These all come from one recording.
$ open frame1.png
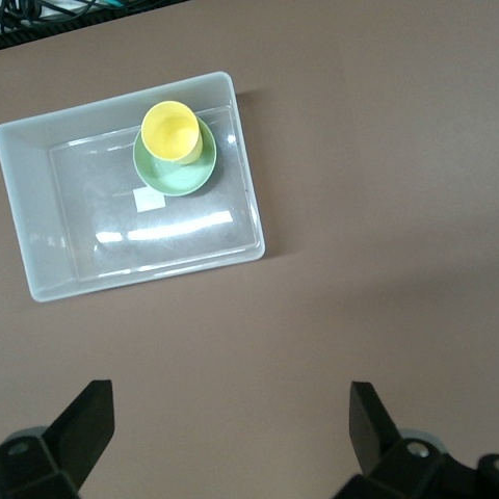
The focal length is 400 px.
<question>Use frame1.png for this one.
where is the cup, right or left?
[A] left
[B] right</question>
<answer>[A]</answer>
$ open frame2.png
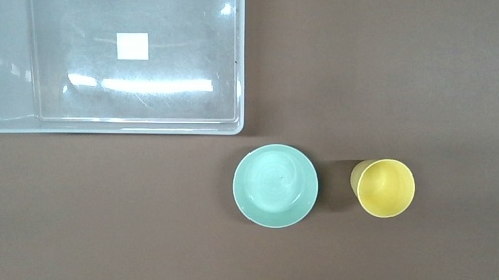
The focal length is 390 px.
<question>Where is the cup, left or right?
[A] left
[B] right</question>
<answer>[B]</answer>
